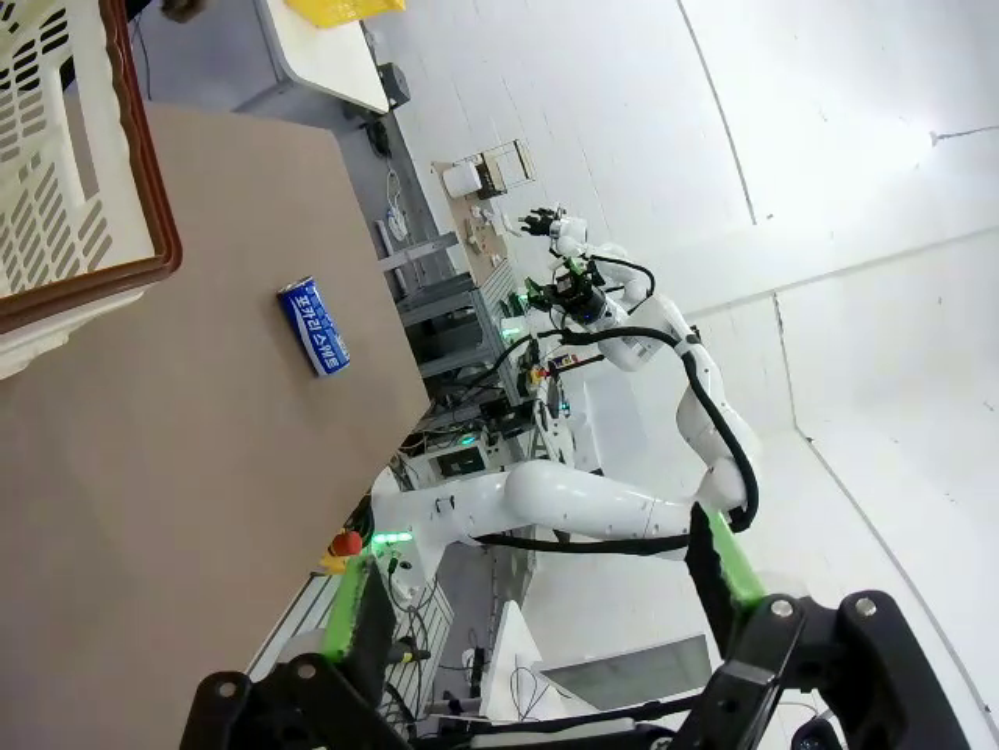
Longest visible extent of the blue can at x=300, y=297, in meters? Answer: approx. 0.130 meters
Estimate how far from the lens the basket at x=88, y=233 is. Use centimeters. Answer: approx. 27.3 centimeters
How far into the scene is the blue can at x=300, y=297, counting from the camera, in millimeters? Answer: approx. 712 millimeters
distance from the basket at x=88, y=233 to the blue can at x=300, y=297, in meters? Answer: approx. 0.439 meters
